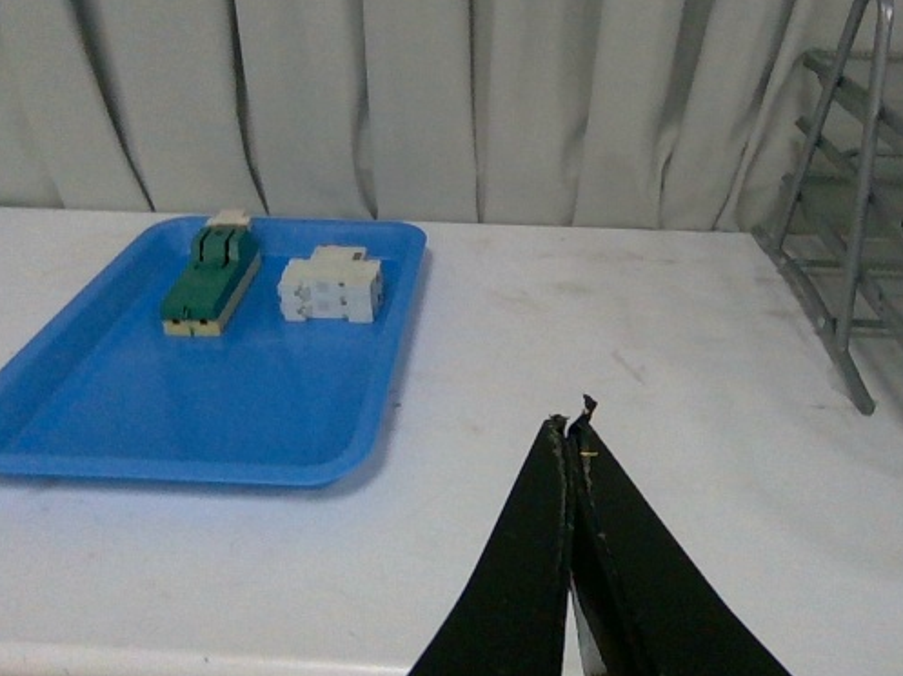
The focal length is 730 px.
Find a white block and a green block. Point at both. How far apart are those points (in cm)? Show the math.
White block: at (331, 286), depth ≈ 58.2 cm
Green block: at (213, 284), depth ≈ 59.2 cm
Offset across the image ≈ 9.9 cm
Depth offset = 59.2 - 58.2 = 1.0 cm
Total distance = √(offset across the image² + depth offset²) = √(9.9² + 1.0²) = 10.0 cm
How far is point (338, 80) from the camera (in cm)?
65.9
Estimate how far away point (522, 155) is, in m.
0.694
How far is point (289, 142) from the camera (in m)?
0.698
